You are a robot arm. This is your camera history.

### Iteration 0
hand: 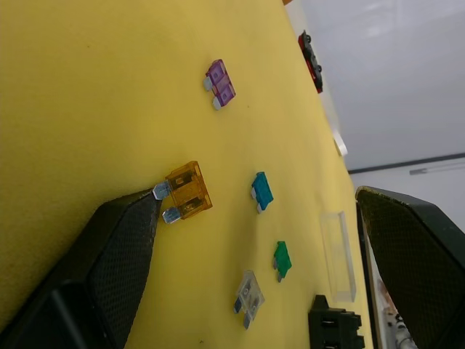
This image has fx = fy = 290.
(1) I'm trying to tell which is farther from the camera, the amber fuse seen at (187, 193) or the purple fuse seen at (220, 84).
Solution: purple fuse

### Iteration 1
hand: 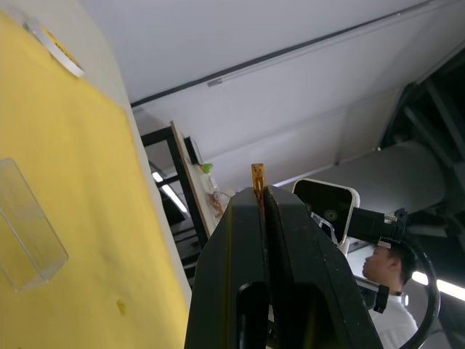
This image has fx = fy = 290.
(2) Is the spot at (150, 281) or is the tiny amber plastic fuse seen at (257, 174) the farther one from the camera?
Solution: spot at (150, 281)
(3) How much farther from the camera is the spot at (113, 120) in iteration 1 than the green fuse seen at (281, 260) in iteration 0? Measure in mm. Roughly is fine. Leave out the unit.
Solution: 399

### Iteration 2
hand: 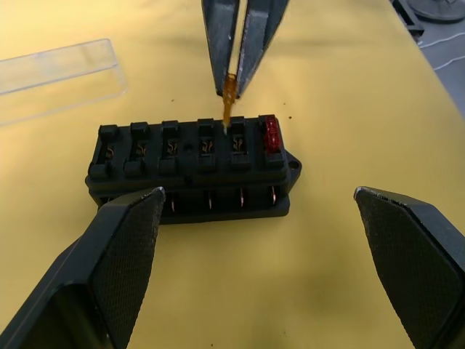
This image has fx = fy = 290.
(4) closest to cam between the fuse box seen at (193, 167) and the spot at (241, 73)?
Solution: spot at (241, 73)

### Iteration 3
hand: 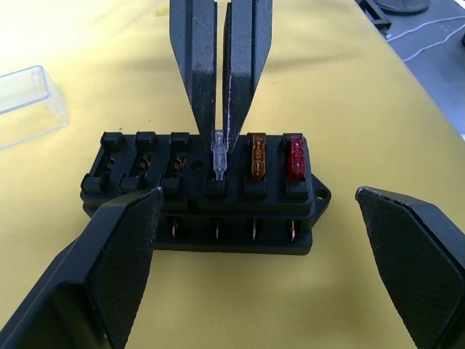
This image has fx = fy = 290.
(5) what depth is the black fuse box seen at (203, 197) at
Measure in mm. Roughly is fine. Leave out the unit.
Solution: 105
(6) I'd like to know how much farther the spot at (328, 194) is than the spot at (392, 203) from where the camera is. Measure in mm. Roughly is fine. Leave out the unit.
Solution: 47
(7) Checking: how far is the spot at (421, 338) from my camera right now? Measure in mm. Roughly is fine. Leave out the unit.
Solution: 67
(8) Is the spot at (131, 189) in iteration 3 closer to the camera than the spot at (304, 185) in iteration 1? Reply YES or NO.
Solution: YES
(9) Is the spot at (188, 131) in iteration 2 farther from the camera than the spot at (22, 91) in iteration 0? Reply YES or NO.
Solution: YES

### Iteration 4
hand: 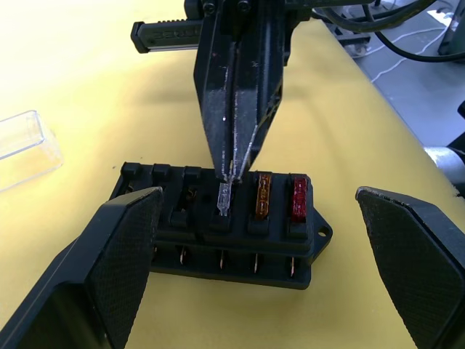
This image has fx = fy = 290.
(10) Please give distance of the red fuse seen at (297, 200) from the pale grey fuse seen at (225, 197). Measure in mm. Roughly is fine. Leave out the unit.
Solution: 30
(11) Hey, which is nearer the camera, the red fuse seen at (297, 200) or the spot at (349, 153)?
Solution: red fuse seen at (297, 200)
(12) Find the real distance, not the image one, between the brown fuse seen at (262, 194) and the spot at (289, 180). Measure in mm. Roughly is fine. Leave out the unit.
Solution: 16

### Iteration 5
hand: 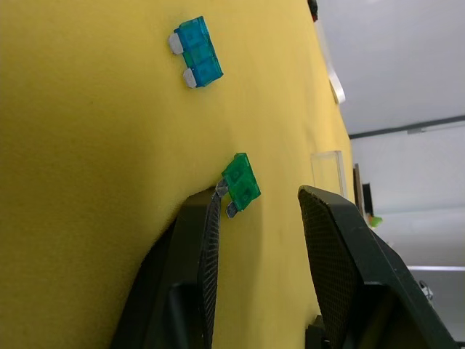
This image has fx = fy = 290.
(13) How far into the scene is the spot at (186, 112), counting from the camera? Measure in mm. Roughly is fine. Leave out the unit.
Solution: 84
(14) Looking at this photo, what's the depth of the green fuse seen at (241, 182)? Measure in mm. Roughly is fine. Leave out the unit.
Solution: 102
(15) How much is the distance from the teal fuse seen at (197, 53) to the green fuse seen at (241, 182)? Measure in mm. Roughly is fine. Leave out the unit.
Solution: 45
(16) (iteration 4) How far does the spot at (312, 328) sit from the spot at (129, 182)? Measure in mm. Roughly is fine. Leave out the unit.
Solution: 101
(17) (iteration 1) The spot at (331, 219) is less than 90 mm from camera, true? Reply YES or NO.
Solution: NO
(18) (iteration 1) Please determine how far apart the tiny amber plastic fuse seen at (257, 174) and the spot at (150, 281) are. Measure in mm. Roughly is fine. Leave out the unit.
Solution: 402
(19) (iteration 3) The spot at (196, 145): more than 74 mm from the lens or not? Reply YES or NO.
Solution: YES
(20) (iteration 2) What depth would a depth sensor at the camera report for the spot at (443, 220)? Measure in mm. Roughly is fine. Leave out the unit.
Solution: 69
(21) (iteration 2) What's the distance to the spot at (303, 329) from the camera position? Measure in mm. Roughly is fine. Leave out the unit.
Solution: 109
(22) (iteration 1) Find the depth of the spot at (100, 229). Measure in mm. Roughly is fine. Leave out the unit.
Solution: 348
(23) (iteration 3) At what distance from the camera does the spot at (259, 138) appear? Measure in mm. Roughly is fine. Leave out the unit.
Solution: 113
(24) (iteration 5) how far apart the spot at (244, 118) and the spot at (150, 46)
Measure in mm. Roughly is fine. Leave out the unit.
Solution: 56
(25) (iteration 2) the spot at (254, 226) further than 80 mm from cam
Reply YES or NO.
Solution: YES
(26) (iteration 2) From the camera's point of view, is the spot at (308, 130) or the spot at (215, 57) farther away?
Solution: spot at (308, 130)
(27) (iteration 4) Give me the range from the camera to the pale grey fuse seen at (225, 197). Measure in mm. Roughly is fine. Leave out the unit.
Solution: 116
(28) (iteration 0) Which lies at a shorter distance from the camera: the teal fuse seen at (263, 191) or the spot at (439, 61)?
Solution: teal fuse seen at (263, 191)
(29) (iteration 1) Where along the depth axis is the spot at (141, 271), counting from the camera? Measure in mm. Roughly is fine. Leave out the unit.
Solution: 422
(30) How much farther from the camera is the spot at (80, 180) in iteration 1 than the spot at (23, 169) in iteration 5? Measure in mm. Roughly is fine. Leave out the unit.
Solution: 304
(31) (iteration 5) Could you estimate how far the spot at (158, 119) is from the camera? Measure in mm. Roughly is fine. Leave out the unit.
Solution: 72
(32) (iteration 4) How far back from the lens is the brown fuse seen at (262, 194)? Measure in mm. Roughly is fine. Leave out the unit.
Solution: 122
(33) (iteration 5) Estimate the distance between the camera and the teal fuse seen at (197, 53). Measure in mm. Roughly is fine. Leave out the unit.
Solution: 87
